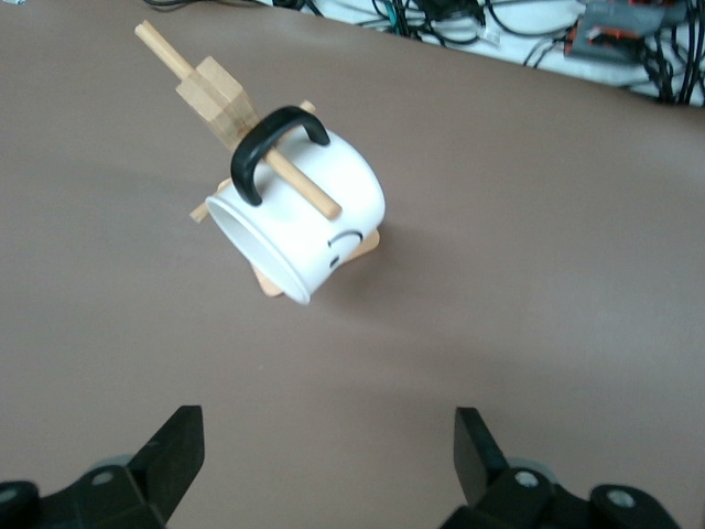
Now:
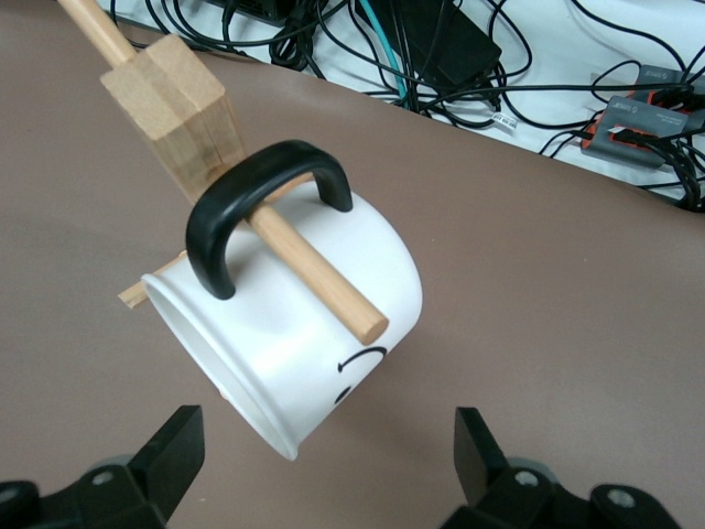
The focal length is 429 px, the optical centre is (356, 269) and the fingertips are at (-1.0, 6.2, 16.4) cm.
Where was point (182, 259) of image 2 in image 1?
[229, 185]
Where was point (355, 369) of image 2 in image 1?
[341, 245]
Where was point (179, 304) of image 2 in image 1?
[231, 211]
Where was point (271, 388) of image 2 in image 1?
[290, 257]
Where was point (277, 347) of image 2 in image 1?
[289, 232]
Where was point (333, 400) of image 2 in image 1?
[328, 264]
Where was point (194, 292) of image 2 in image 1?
[239, 203]
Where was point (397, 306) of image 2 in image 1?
[365, 206]
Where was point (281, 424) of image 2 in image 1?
[298, 278]
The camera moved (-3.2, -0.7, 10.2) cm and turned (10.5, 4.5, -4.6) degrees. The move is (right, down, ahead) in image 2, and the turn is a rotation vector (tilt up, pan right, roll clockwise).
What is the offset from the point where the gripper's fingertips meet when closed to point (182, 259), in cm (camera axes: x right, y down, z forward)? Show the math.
In image 1: (229, 185)
Lens distortion: small, but the point shifts too little to triangulate reliably
Depth ≈ 16.4 cm
Right of the camera = (x - centre x) × depth / focal length = (182 - 356) × 16.4 / 429 = -6.7 cm
Down from the camera = (y - centre y) × depth / focal length = (259 - 269) × 16.4 / 429 = -0.4 cm
From the fingertips = (right, down, depth) - fingertips = (-6.7, -0.4, 16.4) - (-1.0, 6.2, 16.4) = (-5.7, -6.6, 0.0) cm
Between the fingers? no
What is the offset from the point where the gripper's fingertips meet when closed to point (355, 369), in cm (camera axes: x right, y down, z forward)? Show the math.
In image 1: (341, 245)
Lens distortion: small
Without the rotation = (341, 245) rotated by (-10.5, -4.5, 4.6) degrees = (306, 321)
Disparity in x = 306 - 355 = -49 px
Pixels from centre = 306 - 356 = -50 px
Depth = (focal length × move right - pixels from centre × move ahead) / disparity = (429 × (-3.2) - (-50) × 10.2) / (-49) = (-1372.8 - (-510)) / (-49) = -862.8 / (-49) = 17.6 cm
Right of the camera = (x - centre x) × depth / focal length = (355 - 356) × 17.6 / 429 = 0.0 cm
Down from the camera = (y - centre y) × depth / focal length = (369 - 269) × 17.6 / 429 = 4.1 cm
From the fingertips = (right, down, depth) - fingertips = (0.0, 4.1, 17.6) - (-1.0, 6.2, 16.4) = (1.0, -2.1, 1.2) cm
Between the fingers? no
